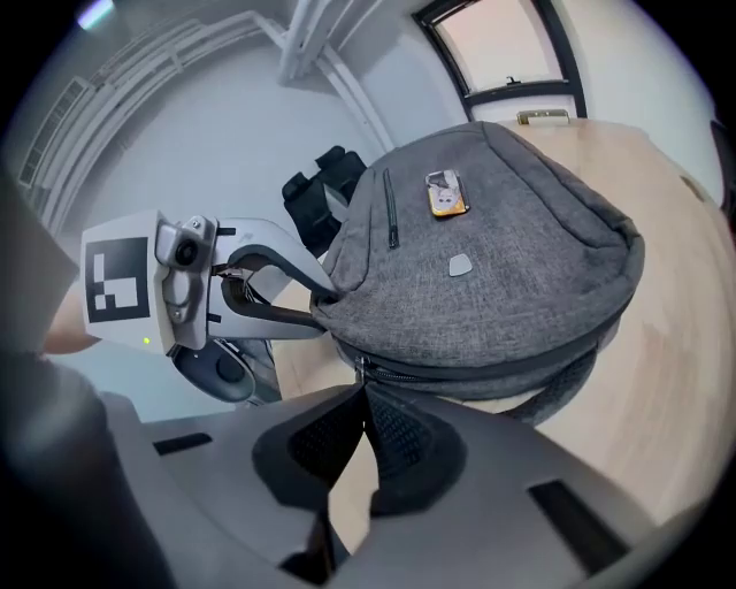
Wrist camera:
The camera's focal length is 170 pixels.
What distance is the spot at pixel x=276, y=318 from the camera at?
About 13.1 centimeters
I'd like the distance from the camera to the spot at pixel x=309, y=397.
About 8.1 centimeters
The spot at pixel x=229, y=185 — depth?
About 117.7 centimeters
Please tell me the depth of the spot at pixel x=329, y=373 as seen from the camera.
About 17.9 centimeters
